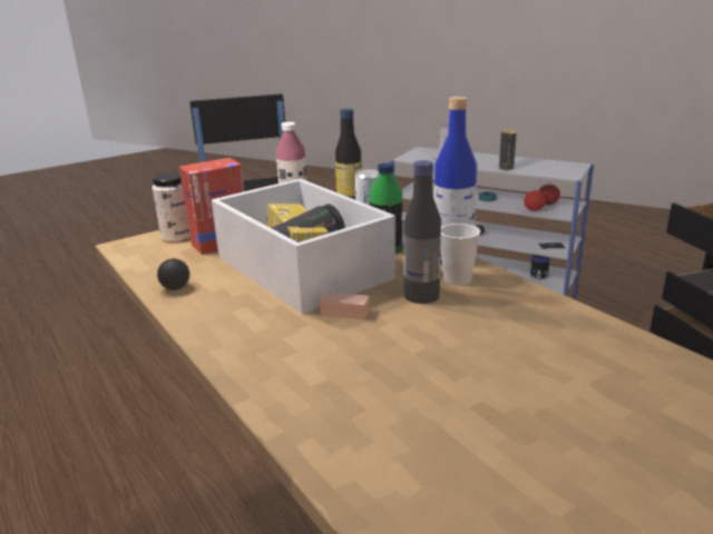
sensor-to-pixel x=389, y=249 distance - 1.09 m.
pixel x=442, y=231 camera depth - 1.09 m.
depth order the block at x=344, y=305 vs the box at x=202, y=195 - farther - The box.
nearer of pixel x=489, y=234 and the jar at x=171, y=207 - The jar at x=171, y=207.
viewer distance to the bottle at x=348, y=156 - 1.39 m.
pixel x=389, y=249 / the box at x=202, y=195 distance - 0.39 m.
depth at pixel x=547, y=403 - 0.78 m.
